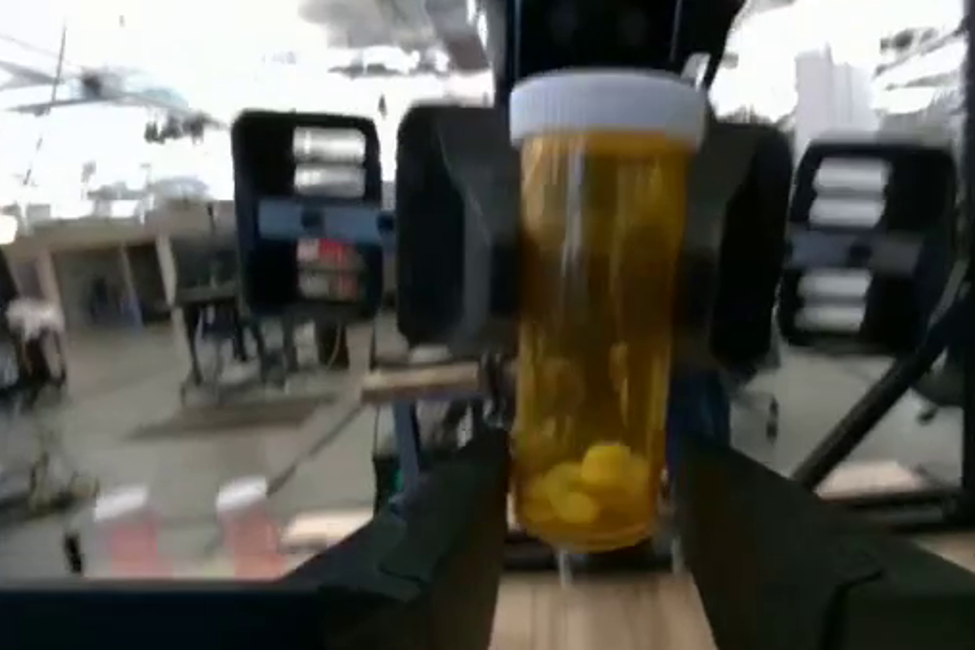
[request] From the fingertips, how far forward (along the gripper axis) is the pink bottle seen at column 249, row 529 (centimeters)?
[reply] 19.1 centimetres
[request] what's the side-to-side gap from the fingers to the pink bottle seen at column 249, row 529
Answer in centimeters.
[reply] left by 17.5 centimetres
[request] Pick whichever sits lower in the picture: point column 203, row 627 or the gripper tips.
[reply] point column 203, row 627
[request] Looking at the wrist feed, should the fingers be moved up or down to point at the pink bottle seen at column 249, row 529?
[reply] down
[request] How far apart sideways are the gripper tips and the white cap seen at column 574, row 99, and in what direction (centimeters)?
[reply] left by 0.6 centimetres
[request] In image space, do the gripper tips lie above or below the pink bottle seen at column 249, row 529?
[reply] above
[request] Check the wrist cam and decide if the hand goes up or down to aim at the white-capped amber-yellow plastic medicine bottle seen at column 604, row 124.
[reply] up
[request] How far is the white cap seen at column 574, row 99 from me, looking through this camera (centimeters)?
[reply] 8.9 centimetres
